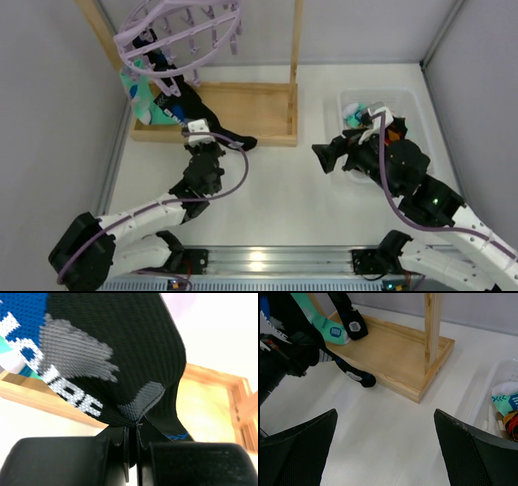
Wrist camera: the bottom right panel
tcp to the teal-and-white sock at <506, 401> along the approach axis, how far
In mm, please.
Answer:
148 mm
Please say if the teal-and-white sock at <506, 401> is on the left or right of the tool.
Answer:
Right
